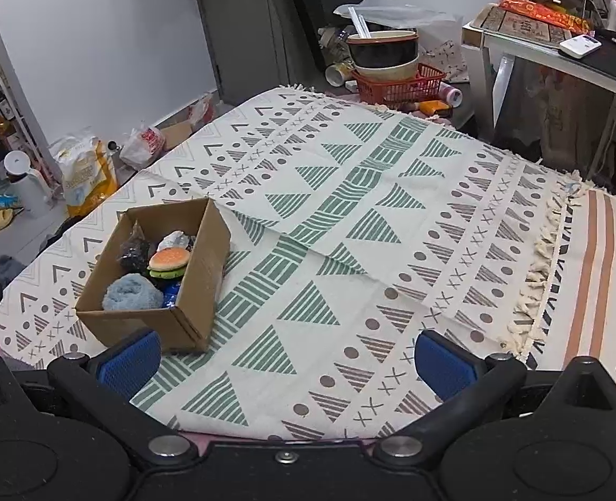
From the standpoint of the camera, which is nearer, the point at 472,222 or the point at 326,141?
the point at 472,222

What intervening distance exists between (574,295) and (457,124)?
0.508m

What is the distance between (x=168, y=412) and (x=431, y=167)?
556 millimetres

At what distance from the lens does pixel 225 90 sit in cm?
188.9

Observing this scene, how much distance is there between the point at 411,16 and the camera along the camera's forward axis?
2.736 ft

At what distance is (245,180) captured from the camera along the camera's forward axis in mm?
713

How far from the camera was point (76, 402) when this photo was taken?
2.61 inches

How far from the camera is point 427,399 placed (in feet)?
1.299

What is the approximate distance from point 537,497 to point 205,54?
2043 mm

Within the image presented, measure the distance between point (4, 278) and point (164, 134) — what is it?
0.954 meters

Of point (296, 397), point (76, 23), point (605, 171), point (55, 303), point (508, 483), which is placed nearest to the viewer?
point (508, 483)

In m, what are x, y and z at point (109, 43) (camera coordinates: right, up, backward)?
(-0.810, 0.847, -1.315)

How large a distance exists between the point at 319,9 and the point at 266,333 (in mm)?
778

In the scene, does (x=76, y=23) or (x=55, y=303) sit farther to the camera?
(x=76, y=23)

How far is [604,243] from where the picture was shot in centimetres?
49.1

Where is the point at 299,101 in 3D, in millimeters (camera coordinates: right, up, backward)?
(-17, 346, -875)

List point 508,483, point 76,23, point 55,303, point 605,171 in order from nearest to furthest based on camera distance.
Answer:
point 508,483
point 55,303
point 605,171
point 76,23

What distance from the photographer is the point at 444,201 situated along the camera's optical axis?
1.969 feet

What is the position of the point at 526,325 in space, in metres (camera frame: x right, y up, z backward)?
(0.275, -0.096, -0.438)

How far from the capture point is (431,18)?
0.800 m

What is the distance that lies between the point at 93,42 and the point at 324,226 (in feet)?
4.456

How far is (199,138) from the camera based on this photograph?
0.829 meters

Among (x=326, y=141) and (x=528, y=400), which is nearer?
(x=528, y=400)
